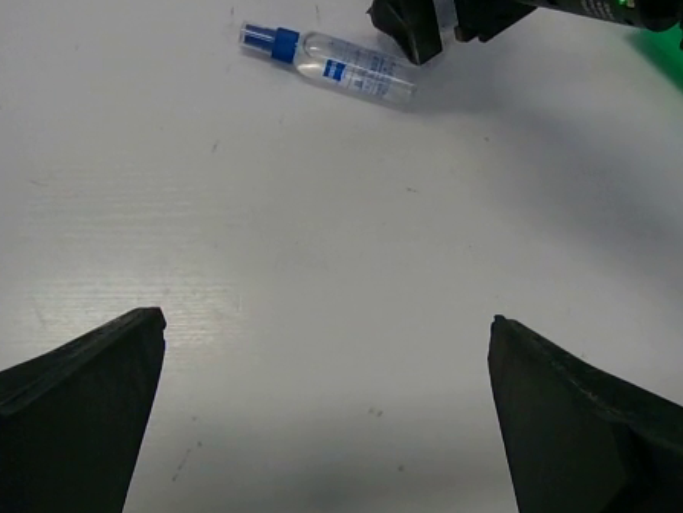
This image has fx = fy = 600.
Are the camera and the spot at pixel (57, 307) separated by more than 23 centimetres?
Answer: yes
What is the true 3D distance from the spot at pixel (677, 449) to the spot at pixel (479, 420)? Round it.
Answer: about 37 centimetres
What is the depth value of the spot at pixel (280, 154)? Round it.
Answer: about 42 centimetres
which one closer to camera, the spot at pixel (479, 420) or the spot at pixel (677, 449)?
Answer: the spot at pixel (677, 449)
The spot at pixel (648, 116) vs the spot at pixel (431, 446): is the first one nearer the camera?
Answer: no
In three-dimensional space, how far apart are the spot at pixel (648, 116) and the spot at pixel (431, 446)? Round it.
Answer: about 33 centimetres
